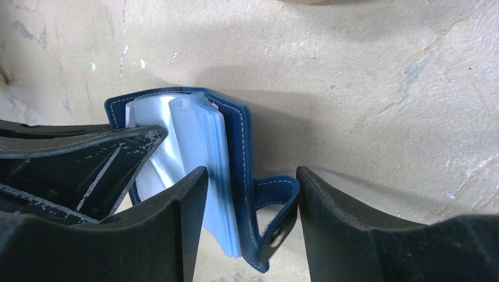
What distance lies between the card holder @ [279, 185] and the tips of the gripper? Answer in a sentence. It measures 1.9 cm.
